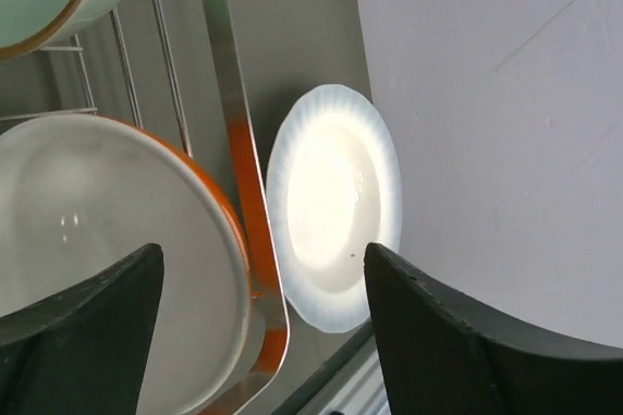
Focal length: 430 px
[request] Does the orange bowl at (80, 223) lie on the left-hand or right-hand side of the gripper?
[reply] left
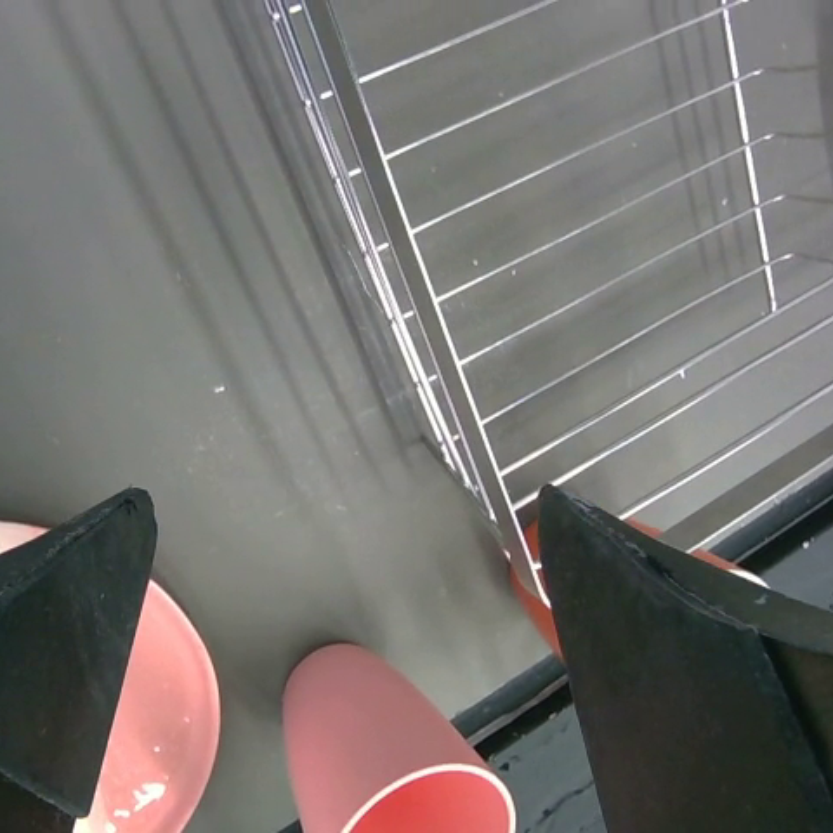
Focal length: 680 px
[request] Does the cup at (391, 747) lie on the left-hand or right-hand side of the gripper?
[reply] right
